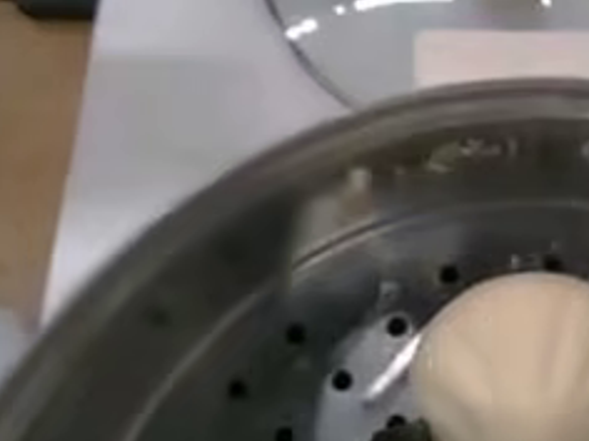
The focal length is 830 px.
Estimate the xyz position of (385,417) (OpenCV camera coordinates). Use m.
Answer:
(0.029, 0.063, 0.264)

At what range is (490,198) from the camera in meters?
0.259

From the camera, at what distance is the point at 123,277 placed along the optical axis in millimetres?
212

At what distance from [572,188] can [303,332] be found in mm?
99

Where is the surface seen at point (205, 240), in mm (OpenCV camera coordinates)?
(-21, 5, 221)

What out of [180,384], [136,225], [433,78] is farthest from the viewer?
[136,225]

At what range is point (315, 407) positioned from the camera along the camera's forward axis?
0.266 metres

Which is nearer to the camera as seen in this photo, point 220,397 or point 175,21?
point 220,397

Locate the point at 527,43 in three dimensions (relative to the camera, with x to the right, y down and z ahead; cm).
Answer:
(7.1, -5.5, 24.6)

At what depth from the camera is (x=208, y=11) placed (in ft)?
1.666

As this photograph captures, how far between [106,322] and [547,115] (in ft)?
0.414

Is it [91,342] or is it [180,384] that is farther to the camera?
[180,384]

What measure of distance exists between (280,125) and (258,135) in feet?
0.044

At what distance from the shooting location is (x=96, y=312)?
211 mm

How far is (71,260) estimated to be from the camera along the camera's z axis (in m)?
0.465

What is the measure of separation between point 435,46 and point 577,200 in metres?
0.067

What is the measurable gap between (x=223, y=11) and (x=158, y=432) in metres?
0.307

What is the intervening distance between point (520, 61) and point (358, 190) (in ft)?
0.205

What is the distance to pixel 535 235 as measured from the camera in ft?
0.866

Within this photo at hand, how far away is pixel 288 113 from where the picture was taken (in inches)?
18.78

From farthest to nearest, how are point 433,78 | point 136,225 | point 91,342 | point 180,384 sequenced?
1. point 136,225
2. point 180,384
3. point 433,78
4. point 91,342

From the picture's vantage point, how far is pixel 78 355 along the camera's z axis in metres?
0.212
